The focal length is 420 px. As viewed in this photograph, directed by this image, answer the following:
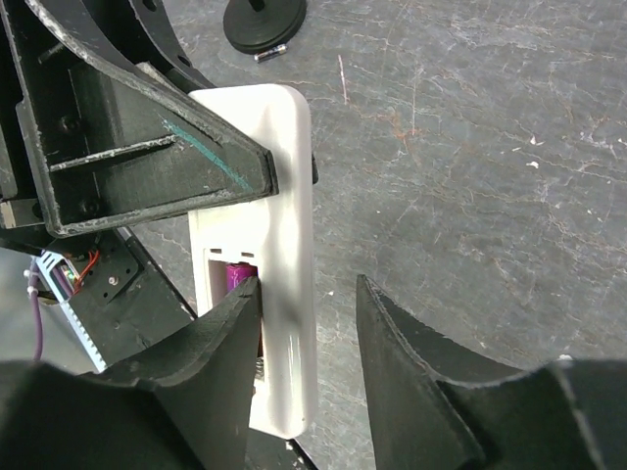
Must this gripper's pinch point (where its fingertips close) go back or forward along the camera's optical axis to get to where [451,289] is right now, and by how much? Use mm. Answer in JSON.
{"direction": "forward", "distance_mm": 250}

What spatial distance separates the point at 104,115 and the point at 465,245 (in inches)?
13.46

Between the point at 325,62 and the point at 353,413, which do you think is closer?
the point at 353,413

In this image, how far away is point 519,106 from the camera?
1.400 feet

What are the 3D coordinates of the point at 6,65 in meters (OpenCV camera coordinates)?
(-0.112, -0.062, 0.152)

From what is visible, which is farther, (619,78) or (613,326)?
(619,78)

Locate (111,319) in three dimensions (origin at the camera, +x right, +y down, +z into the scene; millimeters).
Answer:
(-240, 101, 499)

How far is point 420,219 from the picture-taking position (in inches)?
16.78

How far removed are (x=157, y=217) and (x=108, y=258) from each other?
0.420m

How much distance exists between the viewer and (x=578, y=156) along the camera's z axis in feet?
1.303

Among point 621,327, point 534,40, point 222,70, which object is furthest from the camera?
point 222,70

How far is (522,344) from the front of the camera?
36.9 centimetres

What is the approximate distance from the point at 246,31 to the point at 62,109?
44.7cm

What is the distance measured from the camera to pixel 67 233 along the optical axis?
149 millimetres

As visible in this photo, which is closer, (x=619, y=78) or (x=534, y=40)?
(x=619, y=78)

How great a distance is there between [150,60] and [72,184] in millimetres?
62

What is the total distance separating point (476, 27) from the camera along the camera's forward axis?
46.5cm

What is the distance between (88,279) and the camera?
522mm

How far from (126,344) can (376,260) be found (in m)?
0.301

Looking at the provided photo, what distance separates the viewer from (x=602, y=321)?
14.00 inches

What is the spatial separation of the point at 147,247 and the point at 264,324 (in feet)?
1.352

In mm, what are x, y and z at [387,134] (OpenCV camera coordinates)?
(81, -110, 462)

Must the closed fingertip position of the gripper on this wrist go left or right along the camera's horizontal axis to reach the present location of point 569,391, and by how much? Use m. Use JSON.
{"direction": "right", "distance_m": 0.022}

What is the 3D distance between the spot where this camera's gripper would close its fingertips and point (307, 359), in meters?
0.028

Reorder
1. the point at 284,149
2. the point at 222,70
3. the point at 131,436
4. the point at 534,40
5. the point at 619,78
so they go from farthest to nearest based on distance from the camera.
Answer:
the point at 222,70, the point at 534,40, the point at 619,78, the point at 284,149, the point at 131,436

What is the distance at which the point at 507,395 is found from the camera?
0.132 feet

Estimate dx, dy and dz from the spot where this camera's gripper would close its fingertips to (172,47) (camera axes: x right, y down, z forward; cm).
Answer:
(-5.9, -9.9, 3.3)
